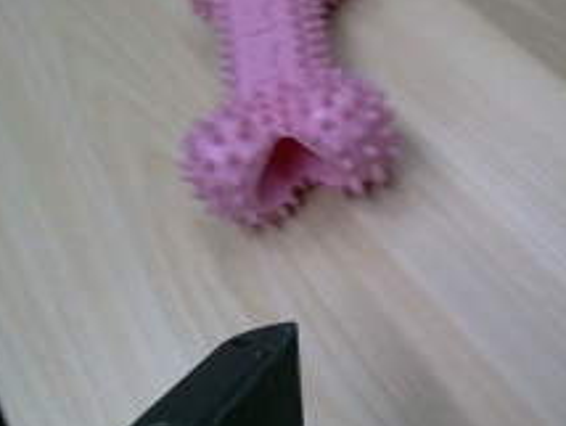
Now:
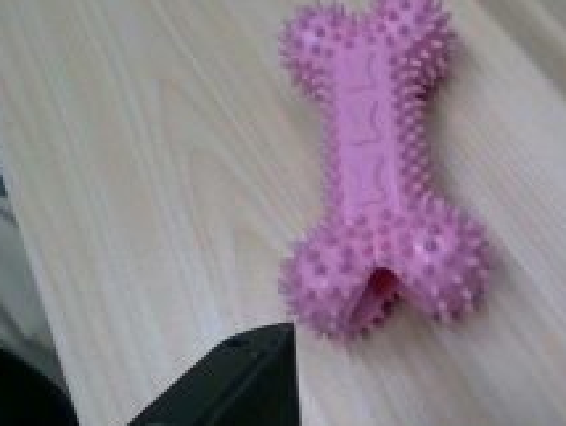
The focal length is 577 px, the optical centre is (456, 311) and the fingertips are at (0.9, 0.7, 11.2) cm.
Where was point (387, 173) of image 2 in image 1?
[283, 54]
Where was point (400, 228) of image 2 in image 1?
[298, 94]
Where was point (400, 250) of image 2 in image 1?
[299, 113]
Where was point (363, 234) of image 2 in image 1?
[261, 106]
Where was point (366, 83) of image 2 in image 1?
out of view
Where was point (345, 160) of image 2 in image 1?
[241, 49]
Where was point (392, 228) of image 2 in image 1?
[290, 97]
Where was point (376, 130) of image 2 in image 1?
[271, 20]
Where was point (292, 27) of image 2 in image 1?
out of view
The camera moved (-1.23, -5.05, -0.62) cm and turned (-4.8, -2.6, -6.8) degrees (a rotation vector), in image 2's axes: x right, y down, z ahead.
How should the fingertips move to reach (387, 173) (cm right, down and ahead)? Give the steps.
In image 1: (283, 54)
Lens distortion: small
With the camera's turn undone = (283, 54) rotated by (4.8, 2.6, 6.8) degrees = (340, -21)
Shift in y = -21 − 173 = -194 px
Pixels from centre = -21 − 311 = -332 px
Depth = (focal length × move down − pixels from centre × move ahead) / shift = (577 × (-5.05) − (-332) × (-0.62)) / (-194) = (-2913.85 − 205.84) / (-194) = -3119.69 / (-194) = 16.1 cm
Right of the camera = (x − centre x) × depth / focal length = (387 − 456) × 16.1 / 577 = -1.9 cm
Down from the camera = (y − centre y) × depth / focal length = (173 − 311) × 16.1 / 577 = -3.9 cm
Offset = (right, down, depth) − fingertips = (-1.9, -3.9, 16.1) − (0.9, 0.7, 11.2) = (-2.8, -4.6, 4.9) cm
Between the fingers? no
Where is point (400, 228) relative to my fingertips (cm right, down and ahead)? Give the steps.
In image 1: (298, 94)
Lens distortion: small
With the camera's turn undone = (298, 94) rotated by (4.8, 2.6, 6.8) degrees = (351, 23)
Shift in y = 23 − 228 = -205 px
Pixels from centre = 23 − 311 = -288 px
Depth = (focal length × move down − pixels from centre × move ahead) / shift = (577 × (-5.05) − (-288) × (-0.62)) / (-205) = (-2913.85 − 178.56) / (-205) = -3092.41 / (-205) = 15.1 cm
Right of the camera = (x − centre x) × depth / focal length = (400 − 456) × 15.1 / 577 = -1.5 cm
Down from the camera = (y − centre y) × depth / focal length = (228 − 311) × 15.1 / 577 = -2.2 cm
Offset = (right, down, depth) − fingertips = (-1.5, -2.2, 15.1) − (0.9, 0.7, 11.2) = (-2.4, -2.9, 3.9) cm
Between the fingers? no
